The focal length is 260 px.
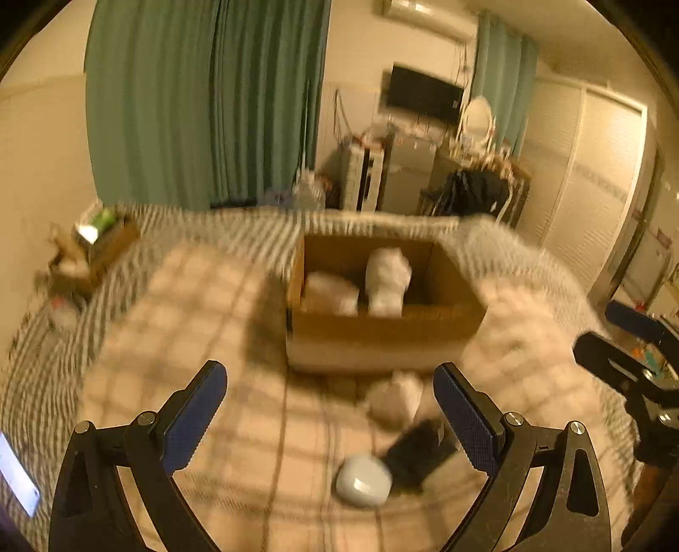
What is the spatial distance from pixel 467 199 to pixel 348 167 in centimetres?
93.0

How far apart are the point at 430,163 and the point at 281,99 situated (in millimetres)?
1369

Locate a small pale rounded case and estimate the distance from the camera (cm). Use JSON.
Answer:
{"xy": [363, 484], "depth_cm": 16.9}

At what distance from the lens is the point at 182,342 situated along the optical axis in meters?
0.245

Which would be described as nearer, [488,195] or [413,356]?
[413,356]

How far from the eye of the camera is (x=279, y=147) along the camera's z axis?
202.2 cm

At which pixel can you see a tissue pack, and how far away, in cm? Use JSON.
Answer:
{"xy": [335, 295], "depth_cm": 36.0}

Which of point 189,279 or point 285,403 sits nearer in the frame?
point 285,403

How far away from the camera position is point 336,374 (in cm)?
29.9

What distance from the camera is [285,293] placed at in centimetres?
38.8

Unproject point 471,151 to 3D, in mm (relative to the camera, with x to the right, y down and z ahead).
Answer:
(1336, -1305, 1939)

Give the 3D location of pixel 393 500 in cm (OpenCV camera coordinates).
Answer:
(5.7, 18.8, 17.3)

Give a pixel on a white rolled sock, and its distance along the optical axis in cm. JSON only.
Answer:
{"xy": [388, 283], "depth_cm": 36.8}

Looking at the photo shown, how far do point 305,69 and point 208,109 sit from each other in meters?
0.882

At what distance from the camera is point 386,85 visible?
170.2 cm

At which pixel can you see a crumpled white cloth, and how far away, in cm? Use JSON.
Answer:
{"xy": [397, 399], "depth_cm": 25.6}

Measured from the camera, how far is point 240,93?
1640 mm

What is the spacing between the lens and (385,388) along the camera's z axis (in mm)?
273

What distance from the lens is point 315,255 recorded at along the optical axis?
15.94 inches

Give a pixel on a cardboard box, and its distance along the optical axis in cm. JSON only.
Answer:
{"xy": [384, 336], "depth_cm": 25.3}

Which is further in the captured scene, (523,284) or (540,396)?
(523,284)

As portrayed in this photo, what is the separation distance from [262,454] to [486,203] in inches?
62.55
